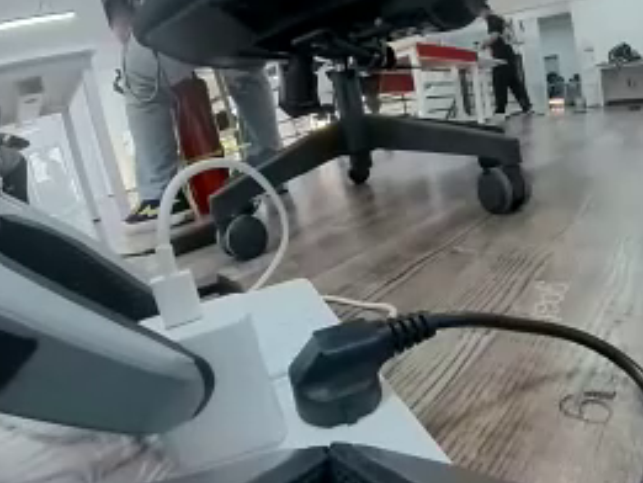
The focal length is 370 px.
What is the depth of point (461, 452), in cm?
14.1
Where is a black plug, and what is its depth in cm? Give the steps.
Location: (333, 375)
Edges: (318, 332), (377, 377)
Size in the image = sqrt((377 - 318)^2 + (377 - 332)^2) = 74 px
Physical size: about 2.8 cm
Depth = focal length * physical size / size in the image = 370 * 2.8 / 74 = 14.0 cm
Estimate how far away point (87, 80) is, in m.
1.302
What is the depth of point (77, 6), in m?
4.270
